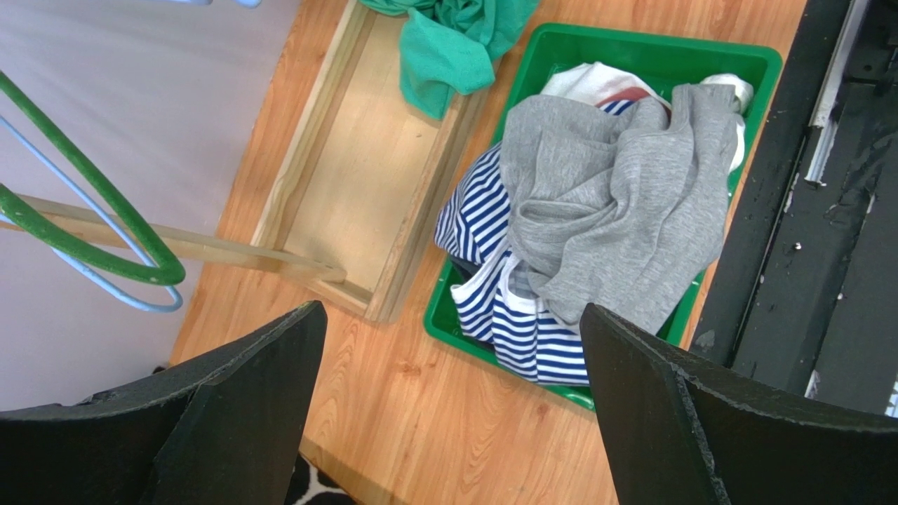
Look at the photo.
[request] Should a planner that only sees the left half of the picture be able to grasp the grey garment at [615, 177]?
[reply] no
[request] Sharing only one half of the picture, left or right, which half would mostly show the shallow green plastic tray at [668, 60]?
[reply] right
